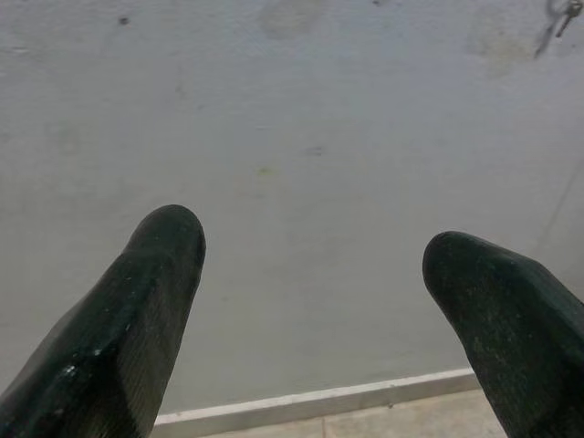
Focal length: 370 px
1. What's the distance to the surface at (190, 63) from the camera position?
about 41.6 centimeters
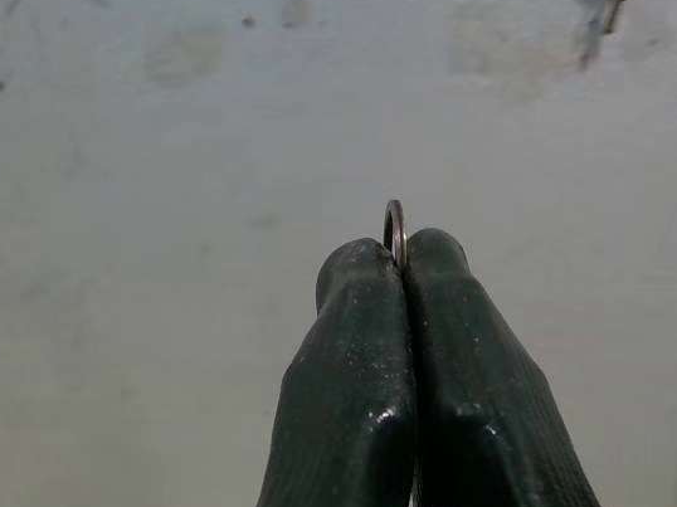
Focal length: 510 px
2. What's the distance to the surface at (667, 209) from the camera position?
about 46.8 centimeters
